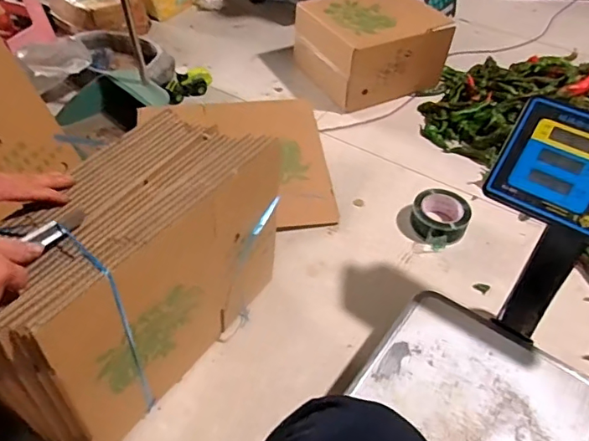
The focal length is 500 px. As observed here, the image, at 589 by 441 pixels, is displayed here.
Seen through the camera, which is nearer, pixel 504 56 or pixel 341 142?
pixel 341 142

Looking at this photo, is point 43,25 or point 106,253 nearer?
point 106,253

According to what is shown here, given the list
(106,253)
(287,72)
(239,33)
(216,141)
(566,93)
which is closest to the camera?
(106,253)

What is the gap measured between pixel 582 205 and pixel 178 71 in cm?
110.2

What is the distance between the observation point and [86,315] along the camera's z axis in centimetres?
52.0

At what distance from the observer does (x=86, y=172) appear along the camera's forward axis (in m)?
0.65

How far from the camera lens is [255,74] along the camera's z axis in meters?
1.43

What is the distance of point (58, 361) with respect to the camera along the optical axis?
0.52 meters

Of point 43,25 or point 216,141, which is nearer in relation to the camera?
point 216,141

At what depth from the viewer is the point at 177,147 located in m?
0.68

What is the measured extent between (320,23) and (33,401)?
3.395ft

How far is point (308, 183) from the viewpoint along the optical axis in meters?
1.06

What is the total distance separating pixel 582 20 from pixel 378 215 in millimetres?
1084

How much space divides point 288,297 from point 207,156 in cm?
35.3

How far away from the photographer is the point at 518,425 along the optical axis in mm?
685

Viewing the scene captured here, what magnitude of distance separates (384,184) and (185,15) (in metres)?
1.02

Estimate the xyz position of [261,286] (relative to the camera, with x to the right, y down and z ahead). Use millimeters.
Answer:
(-60, 121, 918)

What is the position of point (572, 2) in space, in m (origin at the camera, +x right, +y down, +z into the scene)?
(0.917, -0.719, 1.646)

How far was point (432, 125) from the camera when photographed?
4.002 ft

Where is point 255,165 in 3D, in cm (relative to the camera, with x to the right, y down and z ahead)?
(-5.3, -7.5, 67.0)

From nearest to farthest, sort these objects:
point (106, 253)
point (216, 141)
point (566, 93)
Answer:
point (106, 253) < point (216, 141) < point (566, 93)

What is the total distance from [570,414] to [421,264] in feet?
1.15

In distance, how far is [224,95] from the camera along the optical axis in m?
1.38
